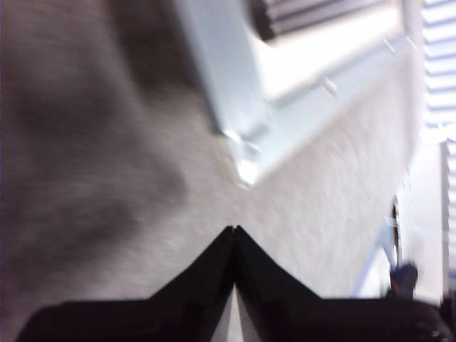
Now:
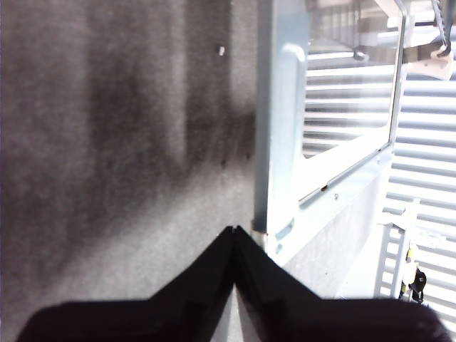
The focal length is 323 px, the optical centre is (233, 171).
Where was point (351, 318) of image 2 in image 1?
on the gripper
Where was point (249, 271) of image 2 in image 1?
on the gripper
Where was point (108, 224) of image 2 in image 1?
[62, 165]
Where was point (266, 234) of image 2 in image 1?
[228, 137]
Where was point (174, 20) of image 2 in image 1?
out of view
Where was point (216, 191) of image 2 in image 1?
[194, 119]
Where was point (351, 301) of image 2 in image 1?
on the gripper
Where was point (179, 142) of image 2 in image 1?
[127, 68]
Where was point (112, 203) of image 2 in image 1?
[59, 142]
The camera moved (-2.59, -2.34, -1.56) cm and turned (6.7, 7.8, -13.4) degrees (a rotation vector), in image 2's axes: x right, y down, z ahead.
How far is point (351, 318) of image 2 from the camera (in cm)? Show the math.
In image 1: it moves with the camera, so can't triangulate
Estimated depth: about 5.3 cm
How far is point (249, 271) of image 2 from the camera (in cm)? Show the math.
In image 1: it moves with the camera, so can't triangulate
Estimated depth: about 9.2 cm
